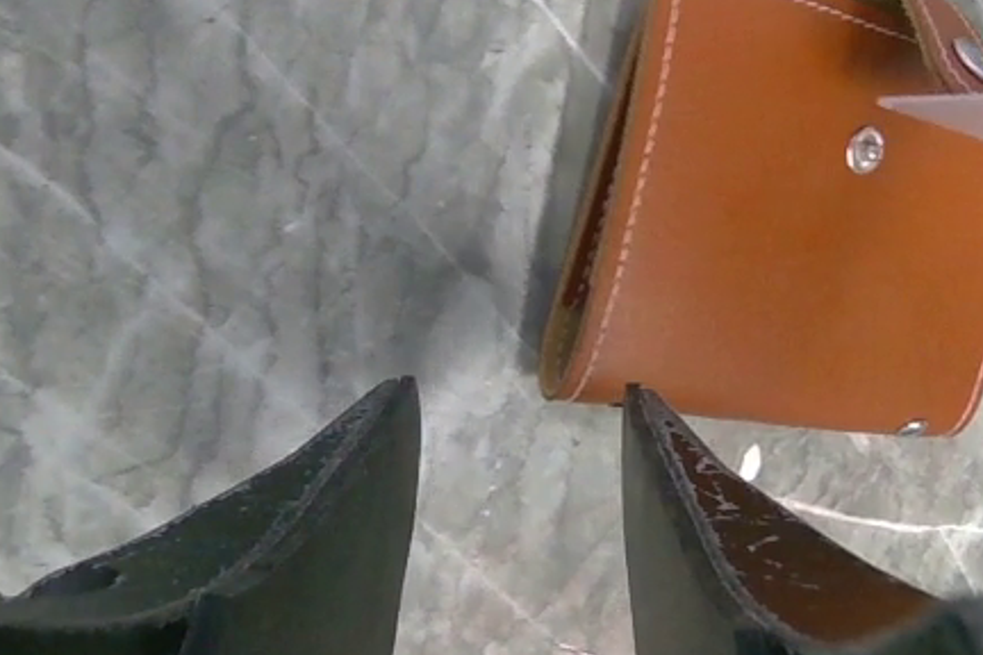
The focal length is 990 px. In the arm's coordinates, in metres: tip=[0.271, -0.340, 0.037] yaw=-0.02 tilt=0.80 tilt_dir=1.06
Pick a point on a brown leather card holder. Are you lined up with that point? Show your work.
Brown leather card holder: at (792, 260)
Going straight down, the gripper lands at: (461, 363)
Error right in the image ≈ 0.060 m
Error up in the image ≈ 0.016 m
Image right, in the arm's axes = (cos(yaw), sin(yaw)) = (cos(-0.02), sin(-0.02)) = (1.000, -0.020)
Image up, in the arm's axes = (-sin(yaw), cos(yaw)) = (0.020, 1.000)
Move = error right × image right + error up × image up = 0.060 × (1.000, -0.020) + 0.016 × (0.020, 1.000) = (0.060, 0.015) m
New position = tip + move = (0.271, -0.340) + (0.060, 0.015) = (0.331, -0.325) m
Distance to move = √(0.060² + 0.015²) = 0.062 m
Lined up (within 0.02 m)? 0.062 ≥ 0.02, so no
